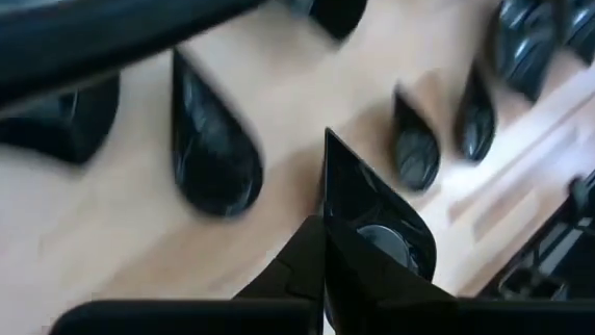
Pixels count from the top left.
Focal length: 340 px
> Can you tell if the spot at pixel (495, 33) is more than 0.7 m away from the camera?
no
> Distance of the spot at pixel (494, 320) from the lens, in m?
Roughly 0.04 m.
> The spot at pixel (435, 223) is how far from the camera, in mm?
About 293 mm from the camera.
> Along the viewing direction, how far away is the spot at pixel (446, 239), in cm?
Somewhere near 30 cm.
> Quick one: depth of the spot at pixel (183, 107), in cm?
It's about 17 cm away.
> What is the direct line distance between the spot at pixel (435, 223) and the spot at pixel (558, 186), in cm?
Straight line: 21 cm.
